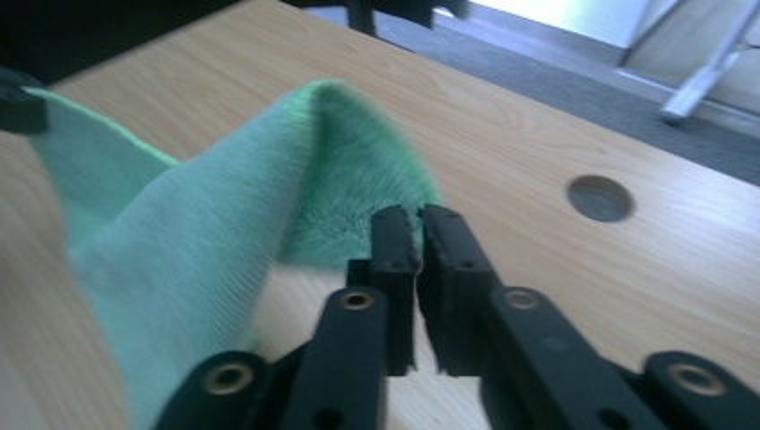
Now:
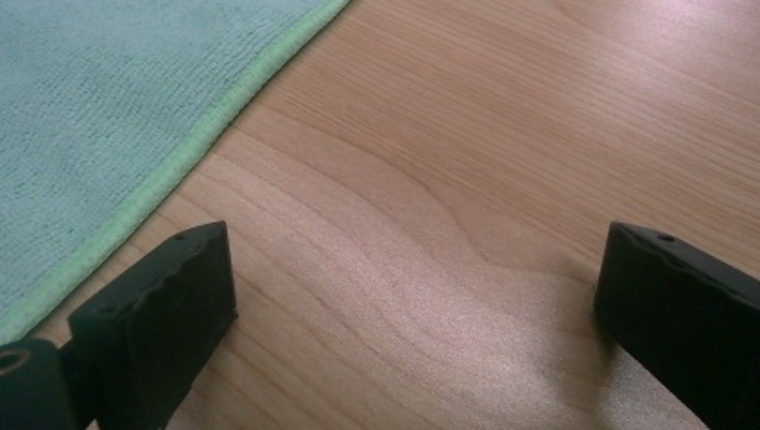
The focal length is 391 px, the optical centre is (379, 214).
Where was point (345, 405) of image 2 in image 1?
out of view
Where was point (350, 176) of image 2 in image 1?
out of view
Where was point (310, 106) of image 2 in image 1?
out of view
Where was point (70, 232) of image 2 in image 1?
out of view
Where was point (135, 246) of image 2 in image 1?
out of view
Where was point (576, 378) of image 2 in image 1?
out of view
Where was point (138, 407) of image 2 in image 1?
on the gripper
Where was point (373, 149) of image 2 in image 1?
out of view
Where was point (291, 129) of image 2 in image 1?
out of view
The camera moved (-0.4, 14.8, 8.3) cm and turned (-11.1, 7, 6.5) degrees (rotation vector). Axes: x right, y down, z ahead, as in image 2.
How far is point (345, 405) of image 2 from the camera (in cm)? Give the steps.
Match in image 1: out of view, so can't triangulate
Estimated depth ~ 8.8 cm
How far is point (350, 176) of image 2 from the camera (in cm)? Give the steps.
Match in image 1: out of view, so can't triangulate
Estimated depth ~ 11.5 cm
